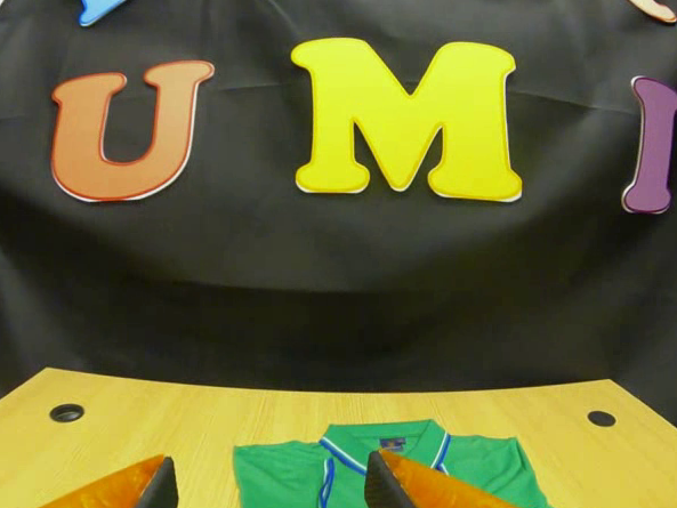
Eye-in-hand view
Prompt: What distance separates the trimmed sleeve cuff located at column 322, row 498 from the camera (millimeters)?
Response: The camera is 307 millimeters from the trimmed sleeve cuff located at column 322, row 498.

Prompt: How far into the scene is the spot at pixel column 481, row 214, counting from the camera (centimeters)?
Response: Looks like 56.6 centimeters.

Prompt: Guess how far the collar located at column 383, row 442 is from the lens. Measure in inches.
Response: 17.4 inches from the camera.

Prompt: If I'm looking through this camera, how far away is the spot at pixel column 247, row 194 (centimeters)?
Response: 51.6 centimeters from the camera.

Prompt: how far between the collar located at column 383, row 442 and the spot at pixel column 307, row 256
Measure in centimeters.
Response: Around 32.1 centimeters, point to point.

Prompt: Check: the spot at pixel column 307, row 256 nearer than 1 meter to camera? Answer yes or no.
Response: Yes.

